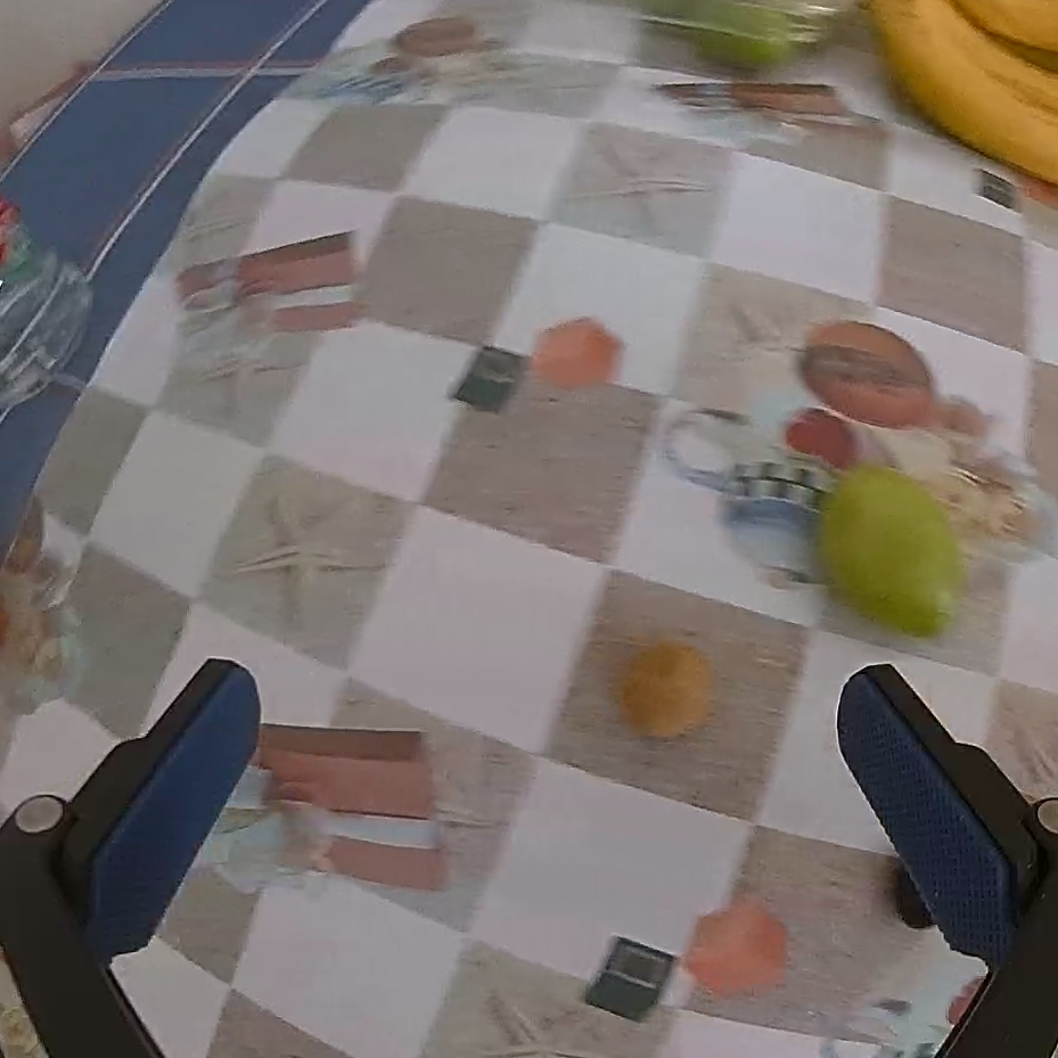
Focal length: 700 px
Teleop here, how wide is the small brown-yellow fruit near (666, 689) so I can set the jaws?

2.5 cm

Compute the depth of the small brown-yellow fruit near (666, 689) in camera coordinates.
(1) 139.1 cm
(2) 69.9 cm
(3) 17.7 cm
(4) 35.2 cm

3

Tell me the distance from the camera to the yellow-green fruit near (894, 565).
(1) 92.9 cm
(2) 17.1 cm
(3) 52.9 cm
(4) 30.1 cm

2

